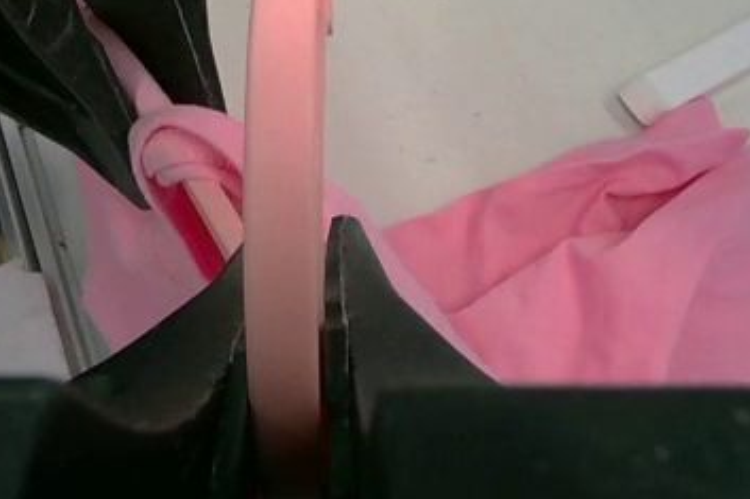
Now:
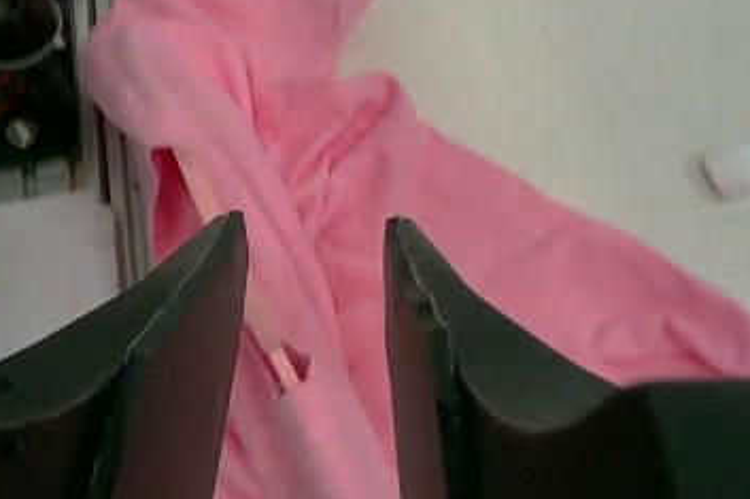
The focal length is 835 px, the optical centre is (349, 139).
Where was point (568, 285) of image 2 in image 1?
[510, 249]
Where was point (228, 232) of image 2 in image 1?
on the gripper
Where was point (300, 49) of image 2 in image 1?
hidden
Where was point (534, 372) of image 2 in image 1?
on the gripper
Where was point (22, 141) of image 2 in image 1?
out of view
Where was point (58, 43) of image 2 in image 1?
out of view
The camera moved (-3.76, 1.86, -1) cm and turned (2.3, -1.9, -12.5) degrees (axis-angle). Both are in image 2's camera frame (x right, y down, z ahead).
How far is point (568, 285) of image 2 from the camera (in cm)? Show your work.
Same point in image 1: (510, 249)
Lens distortion: small
Without the rotation = (510, 249) rotated by (-2.3, 1.9, 12.5) degrees = (508, 320)
Disparity in x = 508 - 568 = -60 px
Pixels from centre = 508 - 349 = 159 px
Depth = (focal length · move right - pixels from centre · move ahead) / disparity = (835 · (-3.76) - 159 · (-1)) / (-60) = (-3139.6 - (-159)) / (-60) = -2980.6 / (-60) = 49.7 cm
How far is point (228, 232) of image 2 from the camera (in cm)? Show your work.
Same point in image 1: it moves with the camera, so can't triangulate
Depth ≈ 13.4 cm
